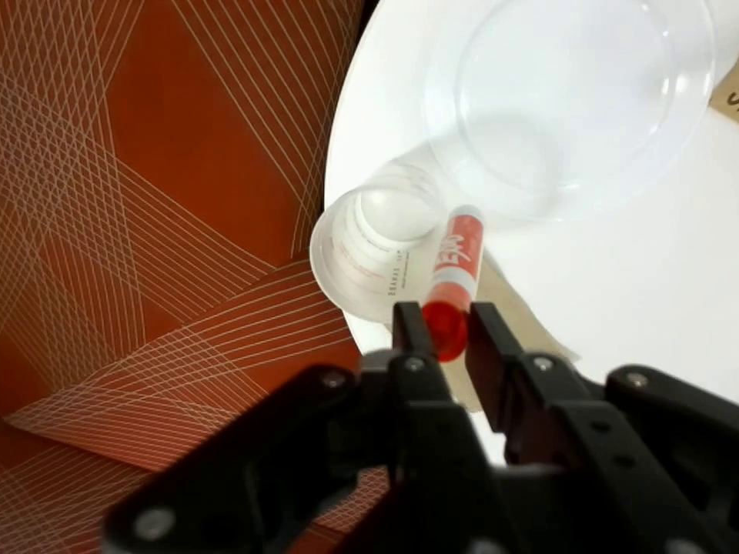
Input: Check which of pixel (374, 251) and the marker at (459, 250) is farther from the camera.
(A) pixel (374, 251)
(B) the marker at (459, 250)
Output: (A)
Input: As seen in the photo, which lies farther from the camera: pixel (172, 245) or pixel (85, 469)?
(A) pixel (85, 469)
(B) pixel (172, 245)
Output: (A)
Input: Compared with pixel (500, 492), is pixel (713, 464) farther from the camera?
(A) Yes
(B) No
Output: (A)
Input: Work out how far pixel (23, 69) is from the camera's viewpoint.
(A) 71.5 centimetres
(B) 35.5 centimetres
Output: (A)
Input: What's the camera's distance to pixel (570, 31)?
(A) 38.0 centimetres
(B) 22.9 centimetres
Output: (A)
